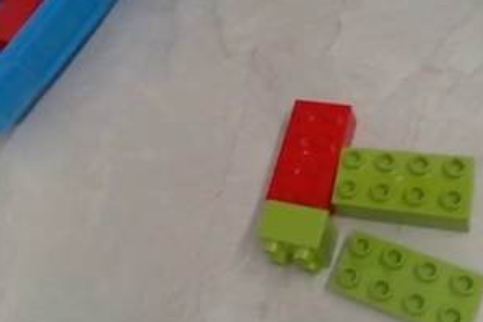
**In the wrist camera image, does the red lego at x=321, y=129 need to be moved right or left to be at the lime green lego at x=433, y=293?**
Right.

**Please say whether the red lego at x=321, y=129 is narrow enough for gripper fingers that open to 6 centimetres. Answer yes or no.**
Yes.

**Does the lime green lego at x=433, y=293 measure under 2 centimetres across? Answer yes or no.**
No.

